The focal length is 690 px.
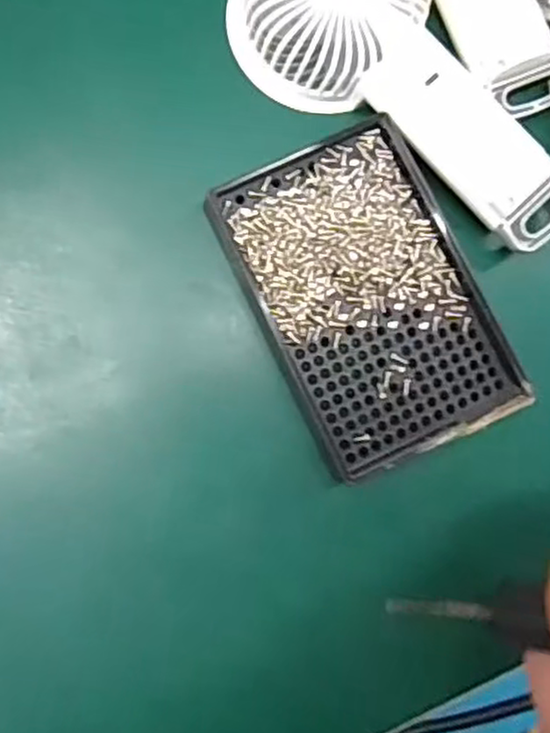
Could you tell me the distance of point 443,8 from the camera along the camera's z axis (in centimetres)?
30.8

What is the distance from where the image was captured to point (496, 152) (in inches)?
12.18

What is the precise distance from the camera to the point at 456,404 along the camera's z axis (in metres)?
0.316

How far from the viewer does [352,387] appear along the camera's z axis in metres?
0.307

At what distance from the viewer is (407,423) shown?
311 mm

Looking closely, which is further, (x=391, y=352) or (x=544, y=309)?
(x=544, y=309)

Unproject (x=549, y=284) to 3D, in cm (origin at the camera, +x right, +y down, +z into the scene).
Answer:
(12.7, -4.3, 34.4)

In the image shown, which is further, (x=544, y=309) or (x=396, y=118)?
(x=544, y=309)

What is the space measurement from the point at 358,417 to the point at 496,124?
0.144 meters

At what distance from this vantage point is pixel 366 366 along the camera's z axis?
30.8 centimetres

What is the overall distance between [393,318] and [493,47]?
0.428 feet

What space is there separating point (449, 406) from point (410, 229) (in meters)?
0.078

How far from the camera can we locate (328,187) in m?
0.303

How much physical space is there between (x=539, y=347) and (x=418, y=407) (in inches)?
3.03

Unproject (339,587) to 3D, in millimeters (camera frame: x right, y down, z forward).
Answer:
(27, 98, 349)

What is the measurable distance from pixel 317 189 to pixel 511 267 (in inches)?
4.23

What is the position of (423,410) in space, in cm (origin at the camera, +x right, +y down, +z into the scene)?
(6.1, 1.5, 31.3)

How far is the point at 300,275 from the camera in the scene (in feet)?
0.976

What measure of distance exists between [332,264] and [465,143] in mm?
81

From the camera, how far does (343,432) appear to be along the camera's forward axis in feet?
1.005

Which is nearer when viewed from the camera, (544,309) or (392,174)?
(392,174)
